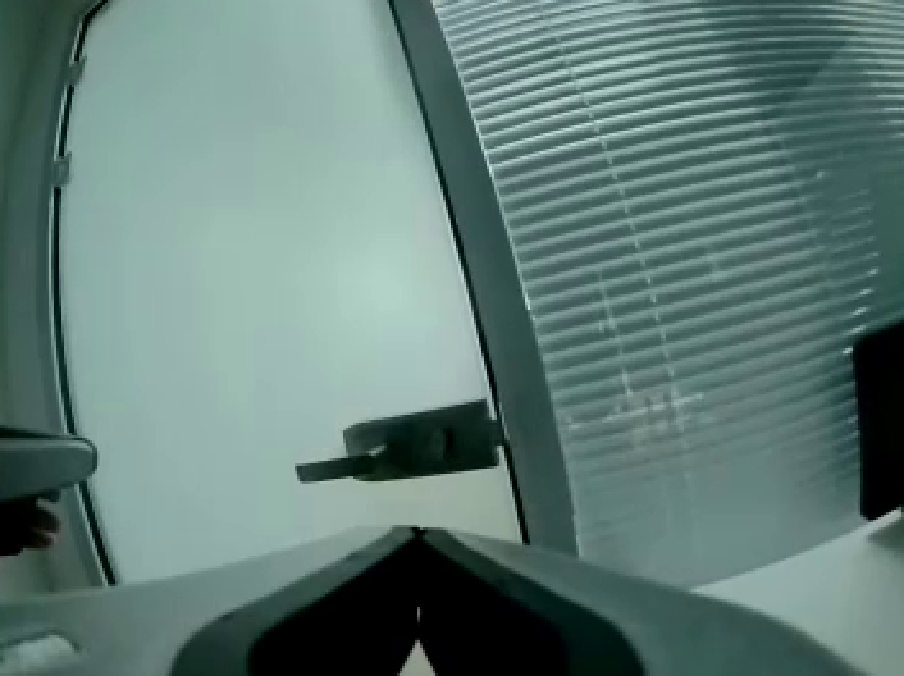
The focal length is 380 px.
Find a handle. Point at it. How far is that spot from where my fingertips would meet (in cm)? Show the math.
Where the fingertips would meet: at (400, 512), depth ≈ 10.7 cm
Handle: at (411, 439), depth ≈ 41.1 cm
Ahead = object depth - fingertip depth = 41.1 - 10.7 = 30.4 cm
Right of the fingertips ≈ -0.8 cm
Down from the fingertips ≈ 6.5 cm
Distance = √(ahead² + right² + down²) = √(30.4² + (-0.8)² + 6.5²) = 31.1 cm
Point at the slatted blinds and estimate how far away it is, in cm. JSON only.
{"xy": [754, 188], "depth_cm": 37.4}
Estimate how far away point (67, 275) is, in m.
0.663
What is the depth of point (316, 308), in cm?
50.2
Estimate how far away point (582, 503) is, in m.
0.409
